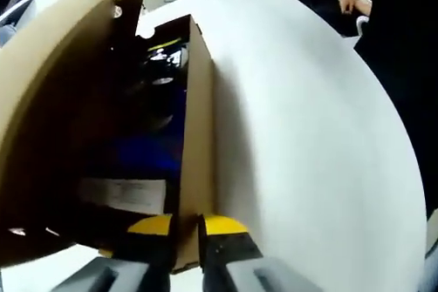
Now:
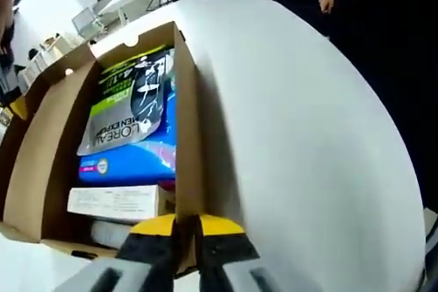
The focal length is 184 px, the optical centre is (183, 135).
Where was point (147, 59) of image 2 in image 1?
[162, 52]
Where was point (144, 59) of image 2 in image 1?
[160, 52]
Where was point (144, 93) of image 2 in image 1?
[158, 86]
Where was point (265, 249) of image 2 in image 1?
[269, 249]
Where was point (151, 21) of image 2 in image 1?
[168, 13]
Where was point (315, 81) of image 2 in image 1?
[331, 84]
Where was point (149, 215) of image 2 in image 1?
[155, 210]
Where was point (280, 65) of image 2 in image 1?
[297, 65]
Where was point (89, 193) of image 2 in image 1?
[98, 183]
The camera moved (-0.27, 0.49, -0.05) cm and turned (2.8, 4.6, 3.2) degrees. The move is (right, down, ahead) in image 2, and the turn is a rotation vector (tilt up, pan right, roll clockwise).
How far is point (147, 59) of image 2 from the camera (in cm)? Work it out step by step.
In image 1: (162, 52)
Lens distortion: too large to triangulate
Estimated depth ≈ 24.6 cm
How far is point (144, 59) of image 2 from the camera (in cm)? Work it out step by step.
In image 1: (160, 52)
Lens distortion: too large to triangulate
Estimated depth ≈ 24.8 cm
